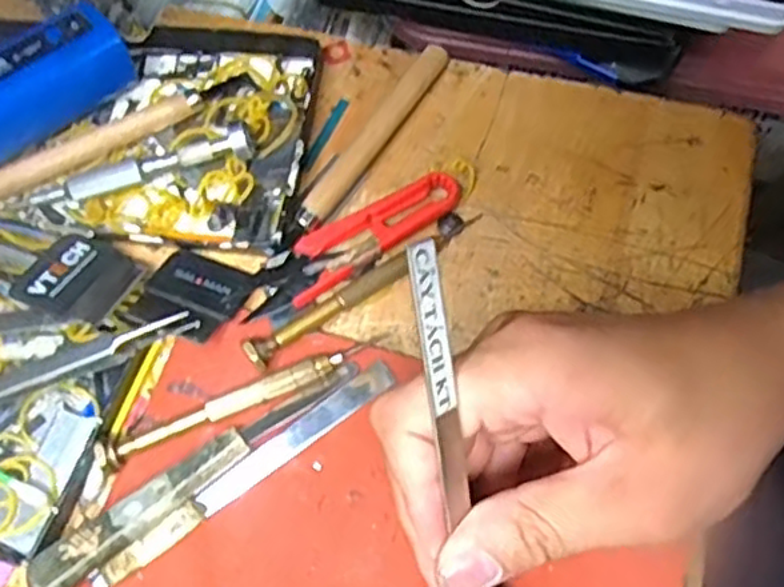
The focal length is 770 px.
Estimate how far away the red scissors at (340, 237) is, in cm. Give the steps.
Edges: (245, 310), (456, 179)
Actual size across the view ~ 10.2 cm
Size in the image = sqrt((456 - 245)**2 + (310 - 179)**2) = 248 px
Depth = focal length * actual size / size in the image = 770 * 10.2 / 248 = 31.7 cm
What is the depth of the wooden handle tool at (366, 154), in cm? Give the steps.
Edges: (441, 47), (286, 242)
Actual size across the view ~ 10.6 cm
Size in the image = sqrt((441 - 286)**2 + (242 - 47)**2) = 249 px
Depth = focal length * actual size / size in the image = 770 * 10.6 / 249 = 32.8 cm
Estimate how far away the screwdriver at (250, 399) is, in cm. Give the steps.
Edges: (105, 457), (376, 340)
Actual size across the view ~ 11.1 cm
Size in the image = sqrt((376 - 105)**2 + (457 - 340)**2) = 295 px
Depth = focal length * actual size / size in the image = 770 * 11.1 / 295 = 29.0 cm
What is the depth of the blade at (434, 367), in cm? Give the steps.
Edges: (420, 240), (461, 522)
Actual size across the view ~ 8.1 cm
Size in the image = sqrt((461 - 420)**2 + (522 - 240)**2) = 285 px
Depth = focal length * actual size / size in the image = 770 * 8.1 / 285 = 21.9 cm
